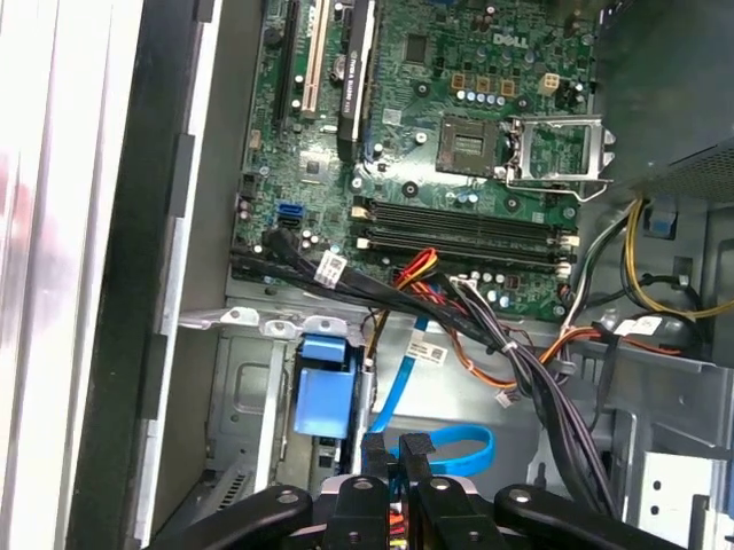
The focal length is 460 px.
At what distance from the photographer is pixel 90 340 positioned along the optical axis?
0.334 metres

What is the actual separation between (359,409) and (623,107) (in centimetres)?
26.9

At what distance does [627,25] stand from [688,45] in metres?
0.079

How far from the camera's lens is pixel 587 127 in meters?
0.326

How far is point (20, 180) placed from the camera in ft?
1.096

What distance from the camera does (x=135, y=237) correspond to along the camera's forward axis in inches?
6.45

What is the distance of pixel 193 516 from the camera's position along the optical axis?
0.262 metres

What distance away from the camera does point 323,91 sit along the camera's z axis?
32.5 centimetres

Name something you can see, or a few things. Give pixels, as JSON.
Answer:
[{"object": "case floor", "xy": [460, 448]}]

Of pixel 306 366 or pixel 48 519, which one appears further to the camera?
pixel 48 519

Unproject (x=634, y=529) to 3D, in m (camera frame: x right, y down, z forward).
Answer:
(0.058, 0.054, 0.097)

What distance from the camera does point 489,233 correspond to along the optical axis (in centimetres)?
32.3

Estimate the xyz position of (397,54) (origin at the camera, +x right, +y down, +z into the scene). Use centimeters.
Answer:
(2.4, -16.5, 33.1)

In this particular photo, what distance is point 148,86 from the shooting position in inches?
6.51

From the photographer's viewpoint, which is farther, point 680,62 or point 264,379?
point 264,379

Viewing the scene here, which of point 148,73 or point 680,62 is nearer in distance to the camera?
point 148,73

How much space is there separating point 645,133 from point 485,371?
0.188m

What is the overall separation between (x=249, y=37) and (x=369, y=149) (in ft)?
0.352
